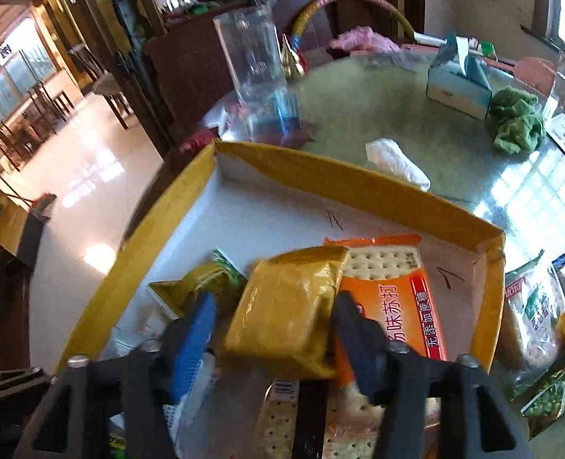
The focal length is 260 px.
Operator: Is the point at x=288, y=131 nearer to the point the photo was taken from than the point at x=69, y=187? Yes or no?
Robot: yes
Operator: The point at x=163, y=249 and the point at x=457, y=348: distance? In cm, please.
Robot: 22.1 centimeters
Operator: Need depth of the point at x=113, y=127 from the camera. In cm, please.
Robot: 202.9 centimeters
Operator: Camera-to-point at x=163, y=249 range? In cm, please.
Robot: 18.7 centimeters
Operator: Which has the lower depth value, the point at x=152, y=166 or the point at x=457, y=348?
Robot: the point at x=457, y=348
